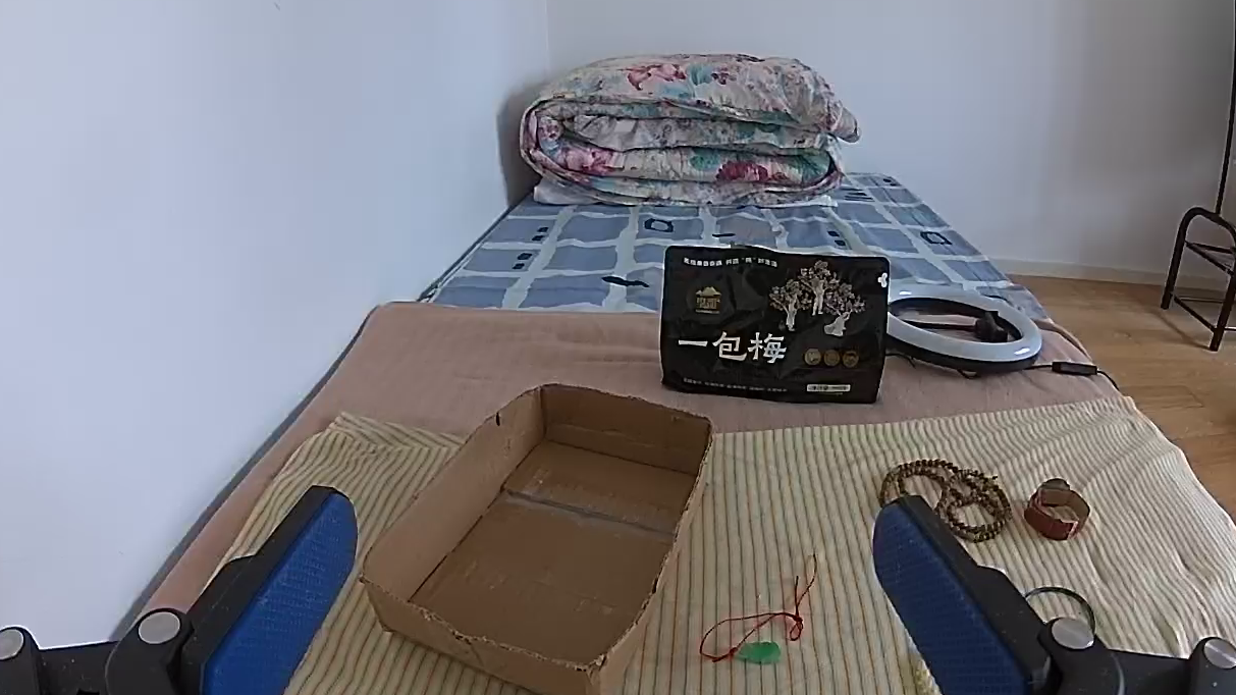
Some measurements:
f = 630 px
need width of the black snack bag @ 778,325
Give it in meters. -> 0.149 meters
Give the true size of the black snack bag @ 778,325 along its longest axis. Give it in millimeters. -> 232 millimeters
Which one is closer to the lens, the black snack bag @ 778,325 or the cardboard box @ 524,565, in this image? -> The cardboard box
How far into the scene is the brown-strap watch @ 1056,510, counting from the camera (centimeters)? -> 43.9 centimeters
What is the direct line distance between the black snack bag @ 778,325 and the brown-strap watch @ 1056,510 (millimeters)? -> 337 millimeters
